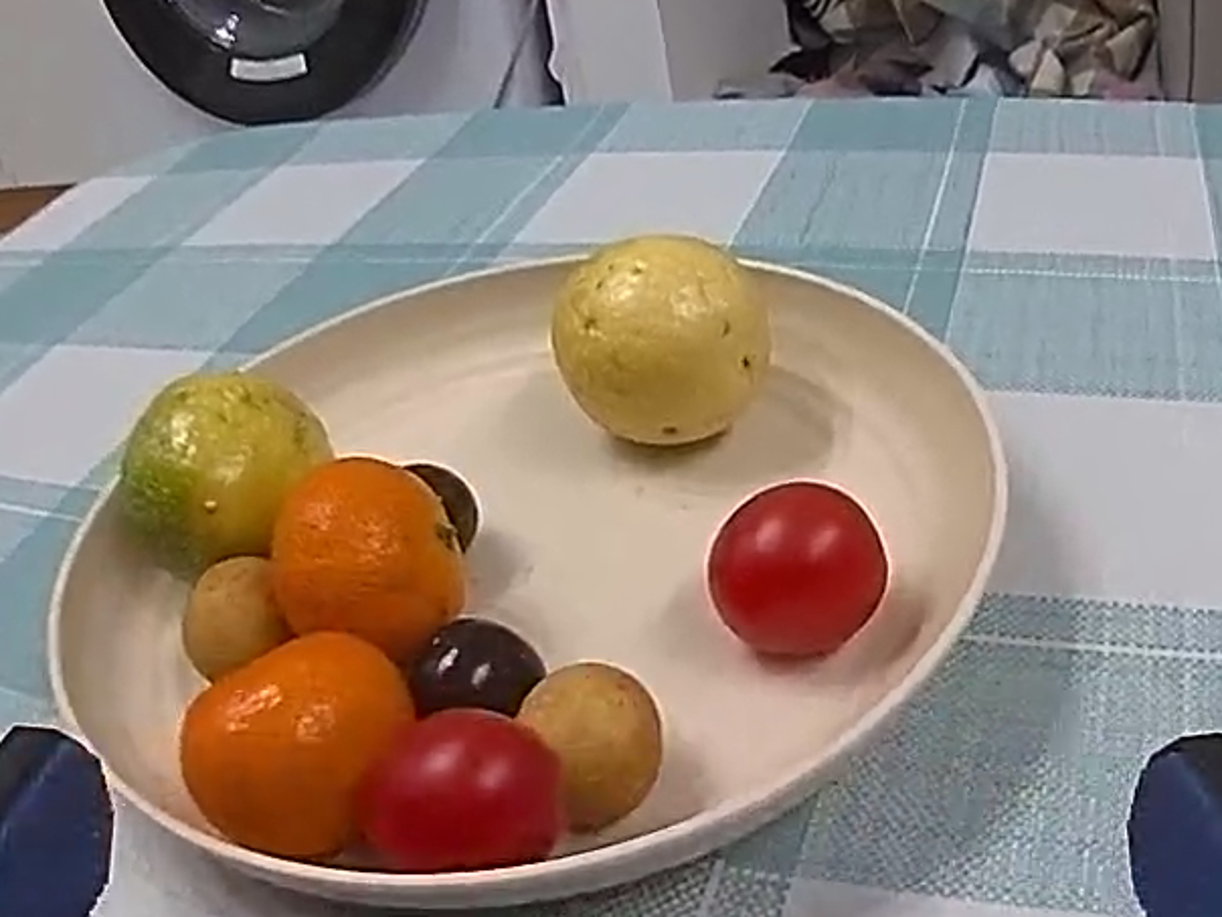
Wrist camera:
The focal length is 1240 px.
With image rows numbered from the top starting at zero, is the row number of the yellow fruit at (658, 326) smaller than that of the tomato at (792, 563)? Answer: yes
If this photo were flipped upside down, would the yellow fruit at (658, 326) appear above the green fruit at (209, 472)? Answer: no
Numbering them 1 and 2 from the left in this photo, which gets number 1, the tomato at (792, 563) or the green fruit at (209, 472)? Answer: the green fruit
To switch this shot from landscape to portrait, suppose you rotate it a quarter turn to the left, counterclockwise. Would the green fruit at (209, 472) then sit below or above the yellow fruit at (658, 326)? Answer: below
